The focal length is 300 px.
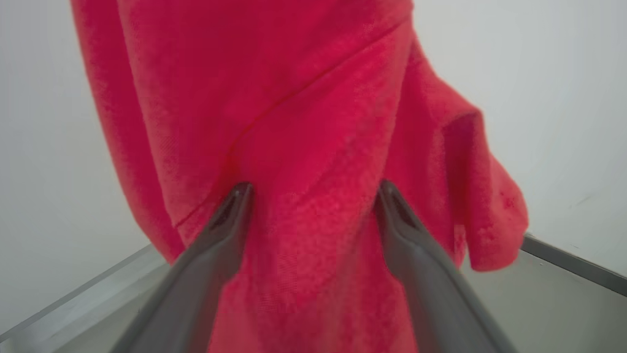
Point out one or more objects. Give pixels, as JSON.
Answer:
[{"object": "red clothing", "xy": [297, 113]}]

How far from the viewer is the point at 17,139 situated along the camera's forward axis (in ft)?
1.159

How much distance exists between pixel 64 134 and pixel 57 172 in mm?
54

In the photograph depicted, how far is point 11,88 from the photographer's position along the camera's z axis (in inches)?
13.19

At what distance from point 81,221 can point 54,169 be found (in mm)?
78

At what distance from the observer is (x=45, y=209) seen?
0.386 metres

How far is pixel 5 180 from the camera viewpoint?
359 millimetres

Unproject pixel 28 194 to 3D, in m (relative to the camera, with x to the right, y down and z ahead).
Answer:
(-0.378, 0.023, 0.376)

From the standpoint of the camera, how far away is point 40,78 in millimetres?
347

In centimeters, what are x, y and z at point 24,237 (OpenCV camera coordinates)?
(-40.1, 8.3, 38.6)

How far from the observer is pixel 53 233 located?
396 mm

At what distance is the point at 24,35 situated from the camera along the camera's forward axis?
324mm

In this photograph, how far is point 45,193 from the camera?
1.255 ft
